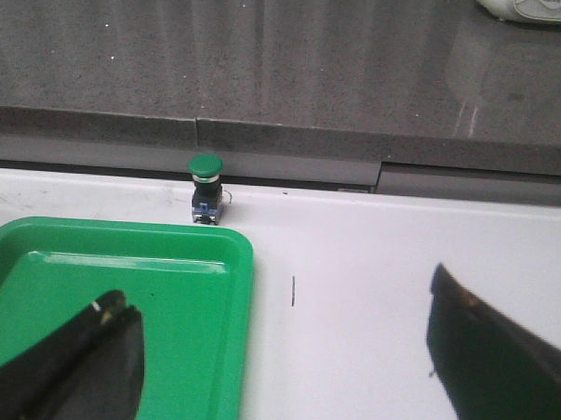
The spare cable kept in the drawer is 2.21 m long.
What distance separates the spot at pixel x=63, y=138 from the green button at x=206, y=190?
around 197 mm
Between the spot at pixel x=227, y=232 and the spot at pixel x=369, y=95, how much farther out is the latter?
around 124 mm
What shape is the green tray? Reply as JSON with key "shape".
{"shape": "rounded rectangle"}
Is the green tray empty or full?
The part of the green tray in view is empty.
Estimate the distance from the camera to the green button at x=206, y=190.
around 498 mm
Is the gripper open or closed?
It's open.
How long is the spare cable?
The spare cable is 2.21 m long.
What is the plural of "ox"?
The plural of "ox" is "oxen".
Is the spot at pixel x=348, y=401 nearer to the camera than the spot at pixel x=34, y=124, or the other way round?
the spot at pixel x=348, y=401
